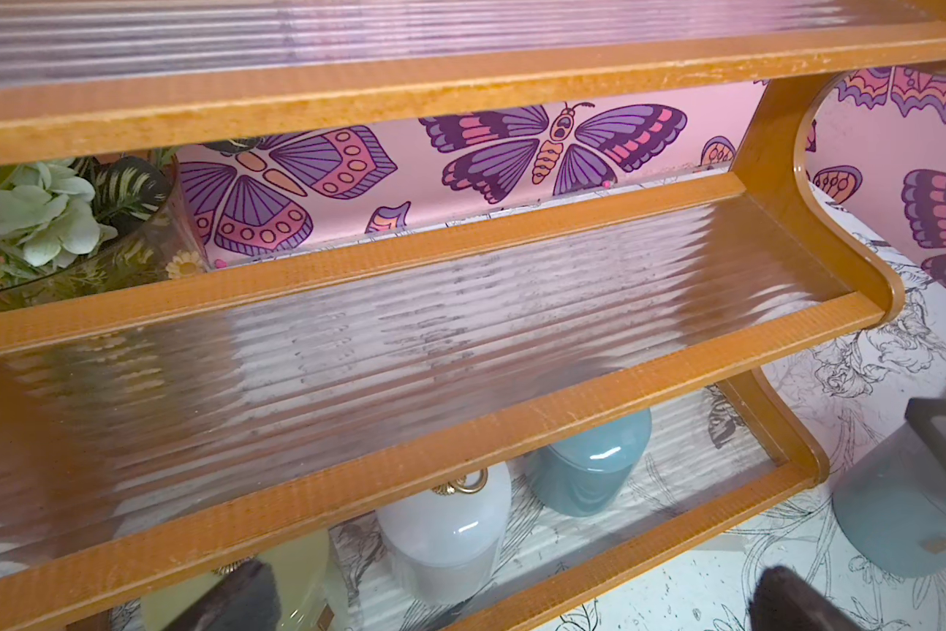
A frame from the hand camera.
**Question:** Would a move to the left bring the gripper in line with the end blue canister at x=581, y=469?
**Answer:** No

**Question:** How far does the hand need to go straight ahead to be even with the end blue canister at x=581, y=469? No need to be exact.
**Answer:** 6 in

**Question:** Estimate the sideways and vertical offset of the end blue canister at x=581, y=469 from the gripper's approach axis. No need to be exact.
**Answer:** Right by 2 in and down by 5 in

